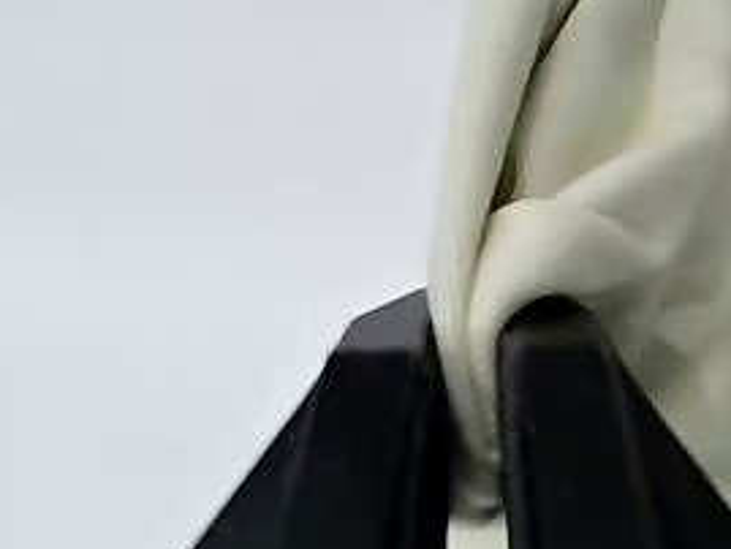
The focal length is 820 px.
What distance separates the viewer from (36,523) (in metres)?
0.18

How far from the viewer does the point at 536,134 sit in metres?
0.10

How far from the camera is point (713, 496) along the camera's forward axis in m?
0.06

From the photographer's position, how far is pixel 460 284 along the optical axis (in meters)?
0.08

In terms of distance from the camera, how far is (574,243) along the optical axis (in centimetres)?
8.2

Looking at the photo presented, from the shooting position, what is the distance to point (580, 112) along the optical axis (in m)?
0.10

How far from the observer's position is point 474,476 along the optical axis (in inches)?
3.05

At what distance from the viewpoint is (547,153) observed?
9.3 centimetres

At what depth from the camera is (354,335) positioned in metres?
0.08
